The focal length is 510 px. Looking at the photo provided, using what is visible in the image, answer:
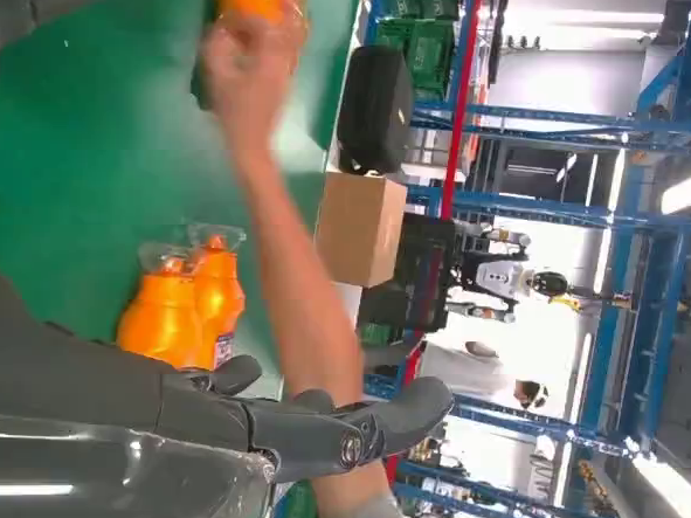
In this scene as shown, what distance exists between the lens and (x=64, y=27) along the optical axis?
0.346 metres

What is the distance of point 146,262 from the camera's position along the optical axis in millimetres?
467

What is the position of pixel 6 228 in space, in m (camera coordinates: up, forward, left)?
(0.020, 0.323, 0.225)

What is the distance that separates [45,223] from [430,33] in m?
2.922

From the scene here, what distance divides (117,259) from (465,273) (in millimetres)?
3295

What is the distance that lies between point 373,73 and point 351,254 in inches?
13.83

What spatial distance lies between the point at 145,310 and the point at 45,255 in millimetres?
102

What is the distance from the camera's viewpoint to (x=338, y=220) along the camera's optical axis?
0.967m

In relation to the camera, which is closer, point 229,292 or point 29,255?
point 29,255

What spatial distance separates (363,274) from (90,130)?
2.067ft

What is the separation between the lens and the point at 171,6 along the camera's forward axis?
460mm

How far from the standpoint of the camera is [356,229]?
958mm

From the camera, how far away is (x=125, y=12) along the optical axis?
403 mm

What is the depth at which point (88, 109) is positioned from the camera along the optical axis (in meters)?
0.379

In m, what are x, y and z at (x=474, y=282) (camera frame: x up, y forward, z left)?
(-0.163, 3.535, -0.882)

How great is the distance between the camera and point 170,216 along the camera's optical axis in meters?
0.510

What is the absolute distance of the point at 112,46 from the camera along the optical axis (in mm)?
395

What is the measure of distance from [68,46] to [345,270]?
26.25 inches

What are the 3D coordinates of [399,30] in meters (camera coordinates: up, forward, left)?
(1.318, 2.944, -0.306)
